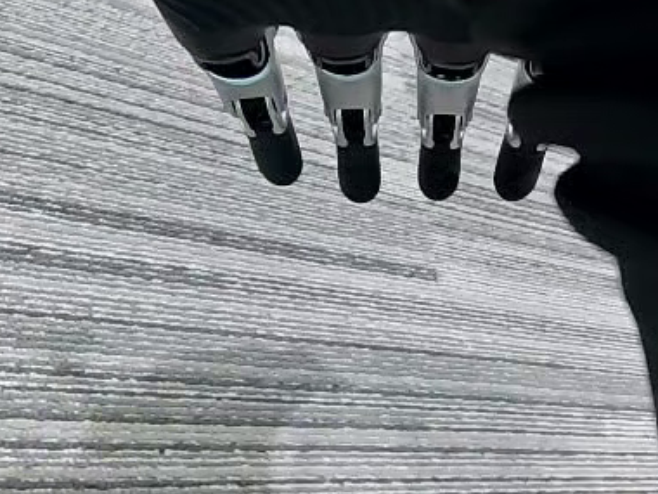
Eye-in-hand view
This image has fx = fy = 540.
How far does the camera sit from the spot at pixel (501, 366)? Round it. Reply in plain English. Along the camera's viewing axis, the spot at pixel (501, 366) is 37 centimetres out.
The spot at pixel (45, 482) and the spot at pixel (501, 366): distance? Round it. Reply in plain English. The Euclidean distance from the spot at pixel (45, 482) to the spot at pixel (501, 366) measures 27 centimetres.
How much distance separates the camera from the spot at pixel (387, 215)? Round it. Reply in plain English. In camera coordinates, the spot at pixel (387, 215) has a depth of 41 centimetres.
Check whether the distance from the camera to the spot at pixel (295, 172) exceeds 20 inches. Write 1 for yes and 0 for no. 0
